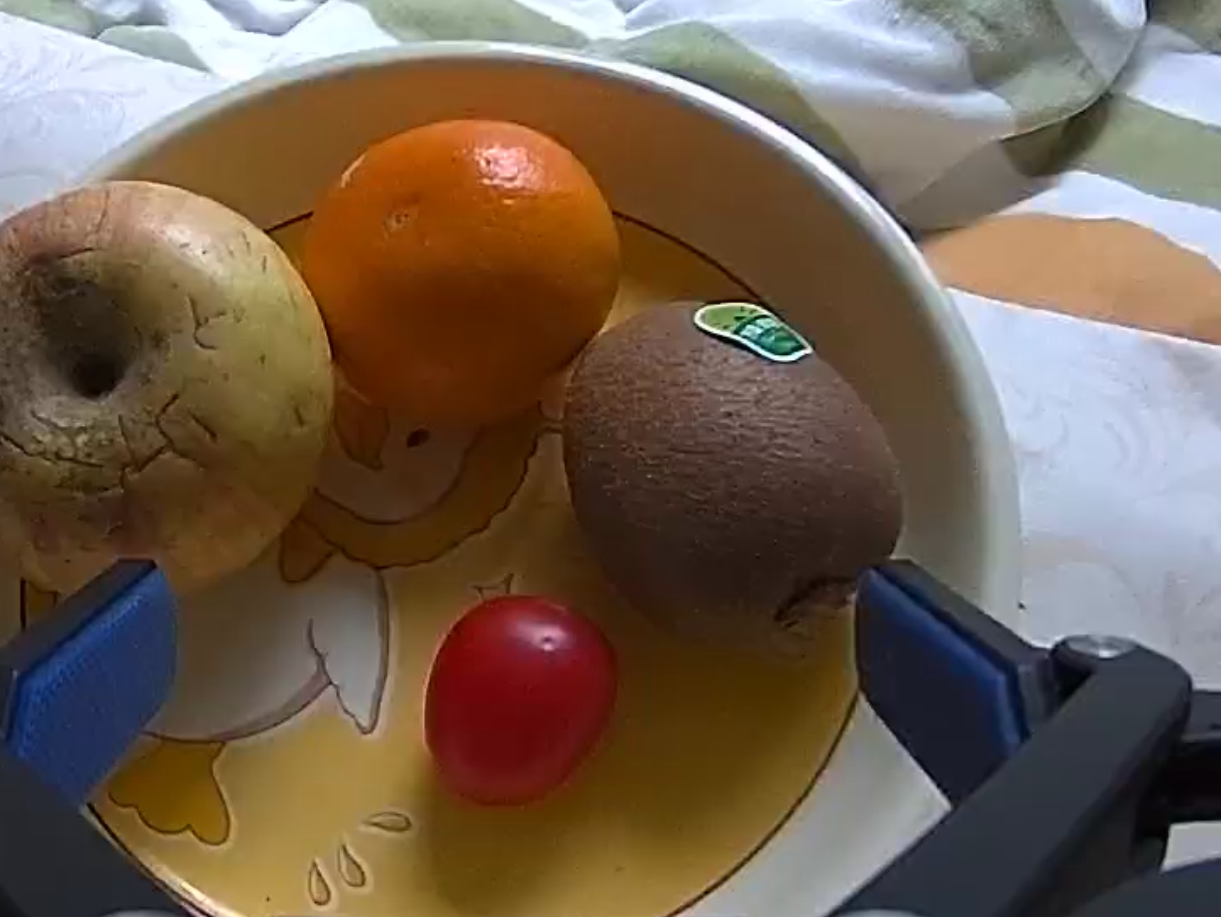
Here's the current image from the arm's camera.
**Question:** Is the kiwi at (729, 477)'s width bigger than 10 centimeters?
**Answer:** No.

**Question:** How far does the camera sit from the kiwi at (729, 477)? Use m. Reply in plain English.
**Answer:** The kiwi at (729, 477) appears at a camera distance of 0.188 meters.

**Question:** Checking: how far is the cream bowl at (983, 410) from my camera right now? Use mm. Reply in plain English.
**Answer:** Along the camera's viewing axis, the cream bowl at (983, 410) is 199 millimeters out.

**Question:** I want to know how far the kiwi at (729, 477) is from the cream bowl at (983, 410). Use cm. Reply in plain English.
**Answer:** Taking depth into account, the kiwi at (729, 477) and the cream bowl at (983, 410) are 4.8 centimeters apart.

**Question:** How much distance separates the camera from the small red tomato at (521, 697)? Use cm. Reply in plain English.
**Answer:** From the lens, the small red tomato at (521, 697) is about 18.4 centimeters away.

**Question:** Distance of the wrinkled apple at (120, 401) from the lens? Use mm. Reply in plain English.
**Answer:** From the viewpoint of this photo, the wrinkled apple at (120, 401) is 182 millimeters away.

